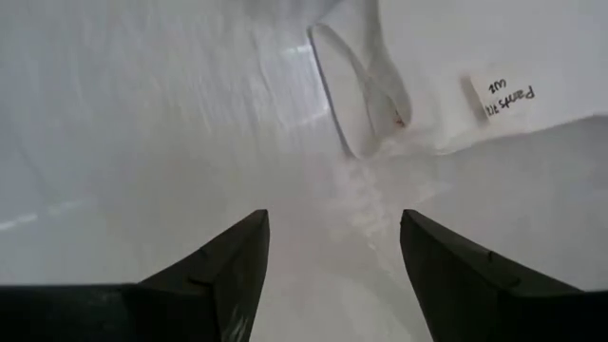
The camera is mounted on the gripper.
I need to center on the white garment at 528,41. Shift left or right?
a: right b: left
a
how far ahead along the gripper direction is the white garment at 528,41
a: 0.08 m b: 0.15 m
b
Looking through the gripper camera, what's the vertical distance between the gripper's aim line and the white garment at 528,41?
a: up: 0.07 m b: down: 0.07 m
a
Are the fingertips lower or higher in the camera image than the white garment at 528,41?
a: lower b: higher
a
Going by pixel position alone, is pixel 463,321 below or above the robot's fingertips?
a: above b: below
b
